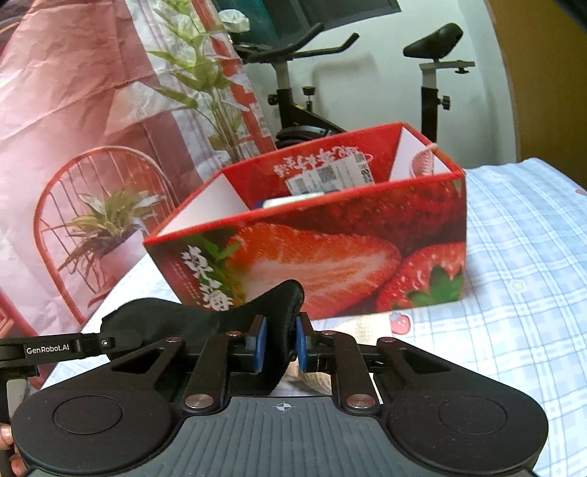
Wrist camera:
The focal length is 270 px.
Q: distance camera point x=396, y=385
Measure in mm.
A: 64 millimeters
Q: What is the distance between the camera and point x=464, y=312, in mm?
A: 206 millimeters
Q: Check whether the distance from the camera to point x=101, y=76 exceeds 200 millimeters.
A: yep
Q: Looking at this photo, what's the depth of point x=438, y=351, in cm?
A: 18.8 centimeters
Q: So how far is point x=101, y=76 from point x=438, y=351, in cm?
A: 87.2 centimeters
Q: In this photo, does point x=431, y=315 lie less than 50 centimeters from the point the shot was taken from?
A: yep
